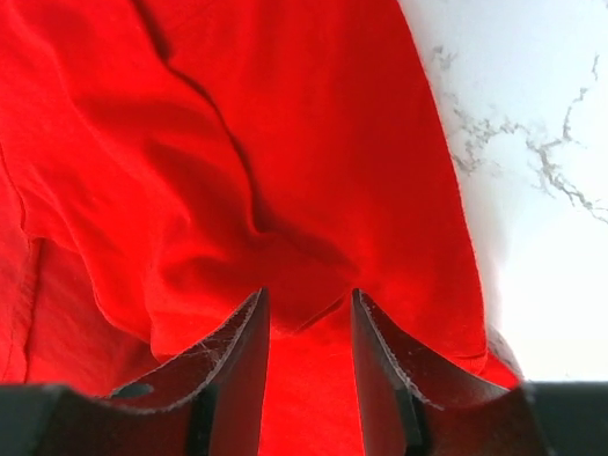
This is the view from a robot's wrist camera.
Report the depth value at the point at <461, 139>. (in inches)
Looks like 5.1 in.
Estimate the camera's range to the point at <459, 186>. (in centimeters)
Around 13.7 cm.
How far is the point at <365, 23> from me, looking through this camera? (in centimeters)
12.1 cm or so.
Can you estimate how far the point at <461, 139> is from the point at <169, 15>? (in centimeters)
About 10.2 cm, straight-line.
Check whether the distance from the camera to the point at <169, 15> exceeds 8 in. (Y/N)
N
